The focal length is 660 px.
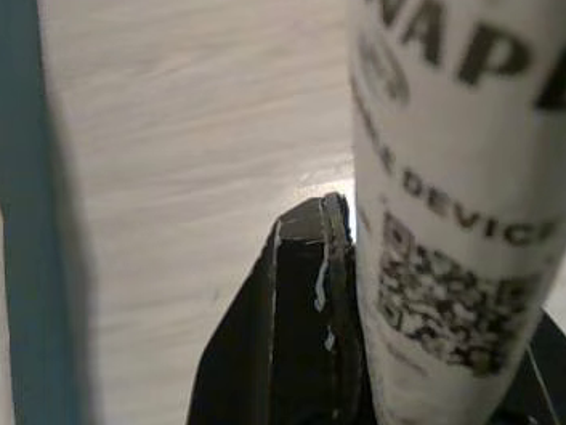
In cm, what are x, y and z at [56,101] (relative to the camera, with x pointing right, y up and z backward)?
(-27.1, 13.2, -76.7)

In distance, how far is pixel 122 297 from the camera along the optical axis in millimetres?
716

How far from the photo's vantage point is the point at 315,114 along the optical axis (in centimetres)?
69.7

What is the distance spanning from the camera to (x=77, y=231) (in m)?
0.74

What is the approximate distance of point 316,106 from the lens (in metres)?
0.70

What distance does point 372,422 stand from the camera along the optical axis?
0.06 meters

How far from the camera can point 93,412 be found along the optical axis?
2.311ft

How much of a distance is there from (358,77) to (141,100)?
728 mm

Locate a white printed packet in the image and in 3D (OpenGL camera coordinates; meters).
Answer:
(486, 84), at (0.014, 0.009, -0.043)

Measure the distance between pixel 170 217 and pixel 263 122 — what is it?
0.478 feet

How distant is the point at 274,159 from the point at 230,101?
86 mm

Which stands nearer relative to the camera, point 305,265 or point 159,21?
point 305,265

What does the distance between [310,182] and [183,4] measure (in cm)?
27.1

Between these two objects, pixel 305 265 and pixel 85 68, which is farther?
pixel 85 68

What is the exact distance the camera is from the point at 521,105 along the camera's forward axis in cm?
4.3

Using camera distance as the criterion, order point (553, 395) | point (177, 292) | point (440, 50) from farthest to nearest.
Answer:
point (177, 292) → point (553, 395) → point (440, 50)

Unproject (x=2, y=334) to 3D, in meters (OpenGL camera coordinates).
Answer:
(-0.218, -0.094, -0.513)

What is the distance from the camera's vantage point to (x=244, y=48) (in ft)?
2.39
